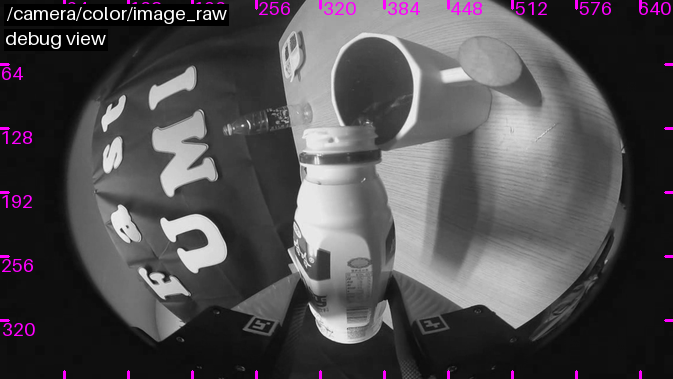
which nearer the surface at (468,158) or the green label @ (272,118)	The surface at (468,158)
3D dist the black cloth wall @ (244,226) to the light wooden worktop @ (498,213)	32.4 inches
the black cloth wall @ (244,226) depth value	28.9 inches
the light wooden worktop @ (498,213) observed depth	5.2 inches
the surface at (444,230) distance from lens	8.0 inches
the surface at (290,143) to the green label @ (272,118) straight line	14.1 inches
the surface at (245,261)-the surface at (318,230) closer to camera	The surface at (318,230)
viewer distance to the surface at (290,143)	30.0 inches
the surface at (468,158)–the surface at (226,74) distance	36.7 inches
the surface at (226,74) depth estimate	22.9 inches
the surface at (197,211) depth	25.4 inches
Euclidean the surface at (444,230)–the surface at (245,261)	32.8 inches
